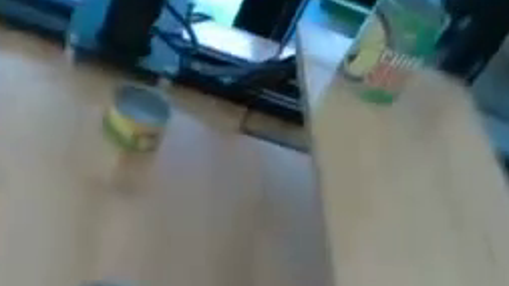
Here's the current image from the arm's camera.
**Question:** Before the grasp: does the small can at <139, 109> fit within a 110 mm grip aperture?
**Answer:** Yes.

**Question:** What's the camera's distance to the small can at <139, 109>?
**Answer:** 638 mm.

